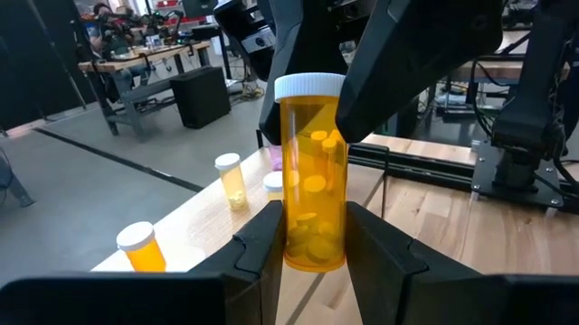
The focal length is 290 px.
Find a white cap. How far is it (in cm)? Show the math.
Position in the image: (318, 84)
Edges: (275, 89), (341, 83)
Apparent size = sqrt((341 - 275)^2 + (89 - 83)^2) = 66 px
Actual size: about 2.1 cm
Depth = focal length * actual size / apparent size = 290 * 2.1 / 66 = 9.2 cm
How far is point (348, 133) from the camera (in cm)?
8.9
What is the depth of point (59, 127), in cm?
373.1
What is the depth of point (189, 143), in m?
2.883
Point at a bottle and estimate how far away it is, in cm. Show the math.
Position in the image: (314, 149)
Edges: (309, 73), (316, 270)
Apparent size = sqrt((316 - 309)^2 + (270 - 73)^2) = 197 px
Actual size: about 6.1 cm
Depth = focal length * actual size / apparent size = 290 * 6.1 / 197 = 9.0 cm
